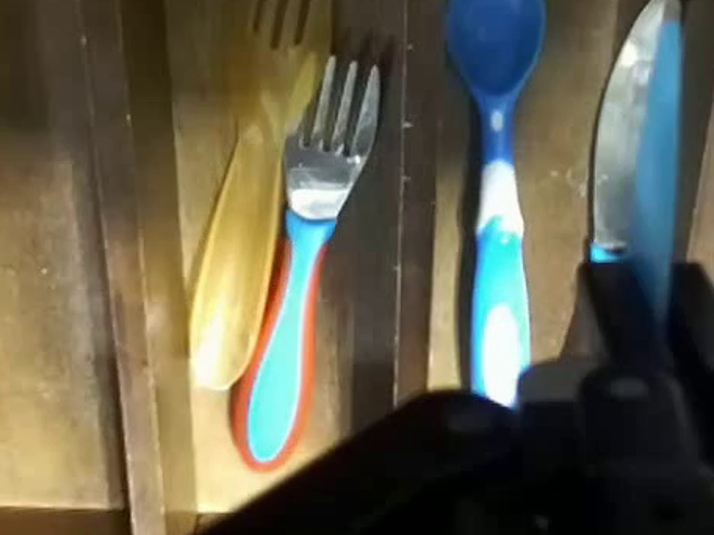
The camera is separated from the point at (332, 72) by 29.1cm.
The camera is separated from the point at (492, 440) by 11.7cm.
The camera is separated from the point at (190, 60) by 29.6cm.
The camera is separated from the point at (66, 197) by 32.0cm.
